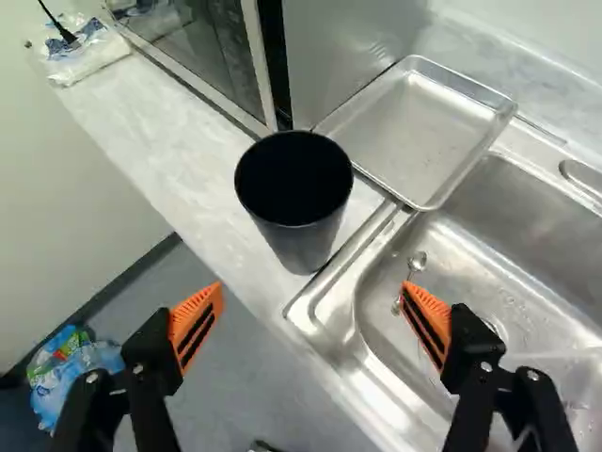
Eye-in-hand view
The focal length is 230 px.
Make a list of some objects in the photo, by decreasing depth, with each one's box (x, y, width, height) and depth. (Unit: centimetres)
1. metal spoon: [391, 250, 36, 65]; 51.5 cm
2. clear plastic bag: [40, 13, 91, 74]; 47.5 cm
3. stainless steel sink: [285, 142, 317, 310]; 46.6 cm
4. metal baking tray: [313, 56, 203, 155]; 42.3 cm
5. black cup: [234, 131, 120, 143]; 23.5 cm

